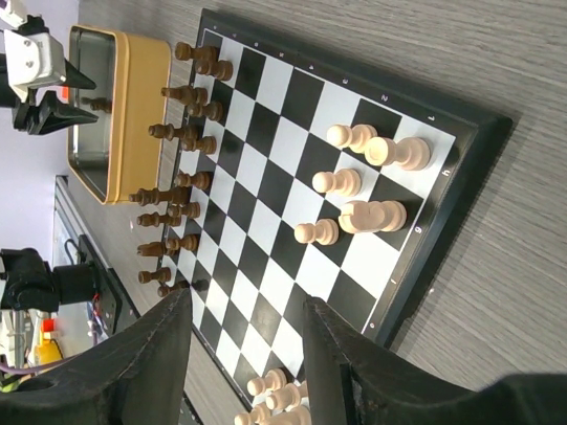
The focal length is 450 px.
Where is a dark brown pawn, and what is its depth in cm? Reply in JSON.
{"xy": [218, 68], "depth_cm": 34.9}
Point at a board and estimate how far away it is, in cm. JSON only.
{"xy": [298, 89], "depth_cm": 29.5}
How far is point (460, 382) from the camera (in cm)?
23.8
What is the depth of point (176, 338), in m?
0.120
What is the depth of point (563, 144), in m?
0.190
